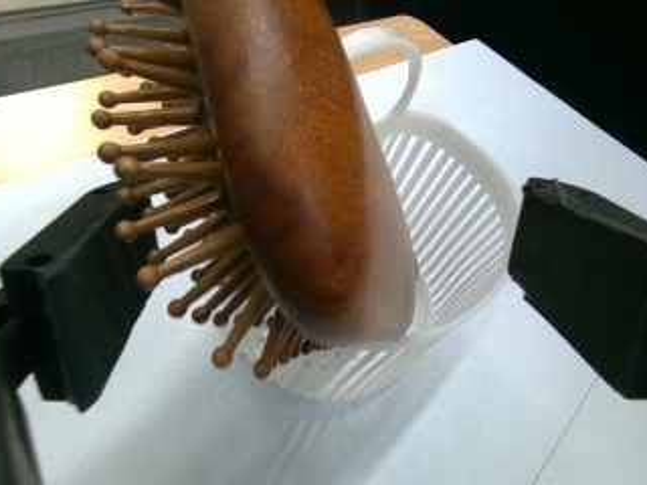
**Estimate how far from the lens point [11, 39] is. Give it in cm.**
125.4 cm

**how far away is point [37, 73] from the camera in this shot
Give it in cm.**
120.5 cm

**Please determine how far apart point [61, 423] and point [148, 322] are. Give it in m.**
0.057 m

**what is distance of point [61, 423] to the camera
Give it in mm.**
180 mm

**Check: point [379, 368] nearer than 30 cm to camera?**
yes

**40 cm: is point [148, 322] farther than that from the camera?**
no

